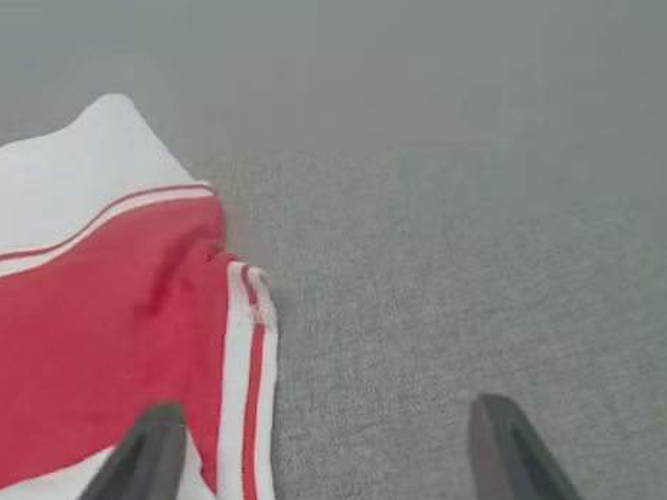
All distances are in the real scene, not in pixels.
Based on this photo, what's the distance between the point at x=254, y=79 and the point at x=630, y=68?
15.5 cm

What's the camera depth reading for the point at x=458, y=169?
24.2 cm

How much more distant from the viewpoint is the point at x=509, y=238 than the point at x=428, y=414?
3.6 cm

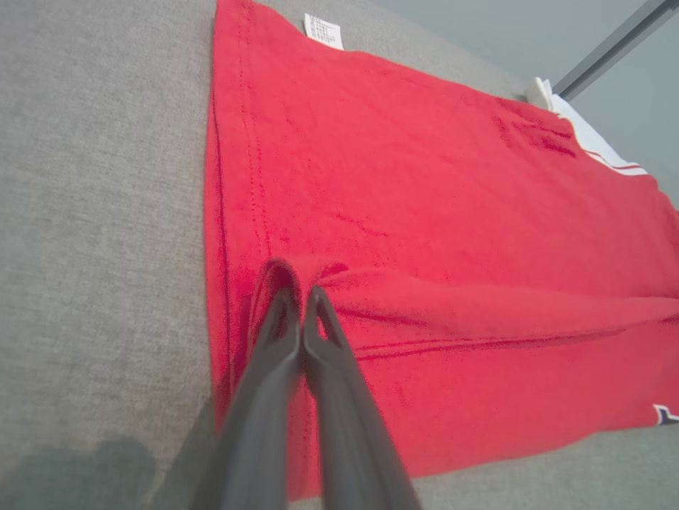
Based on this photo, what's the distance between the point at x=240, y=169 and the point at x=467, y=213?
12.7 cm

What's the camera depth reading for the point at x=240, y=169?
14.1 cm

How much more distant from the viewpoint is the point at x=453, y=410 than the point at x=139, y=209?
2.3 cm

